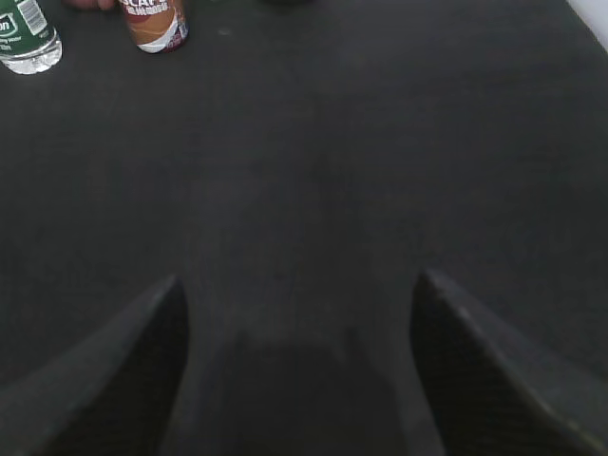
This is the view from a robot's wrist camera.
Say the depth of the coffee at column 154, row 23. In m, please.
0.377 m.
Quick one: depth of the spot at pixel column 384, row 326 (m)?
0.255 m.
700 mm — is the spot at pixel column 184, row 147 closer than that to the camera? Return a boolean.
True
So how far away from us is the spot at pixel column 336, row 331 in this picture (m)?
0.255 m.
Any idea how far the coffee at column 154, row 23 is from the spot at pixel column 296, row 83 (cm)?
12.3 cm.
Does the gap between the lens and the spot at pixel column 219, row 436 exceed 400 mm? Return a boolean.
False
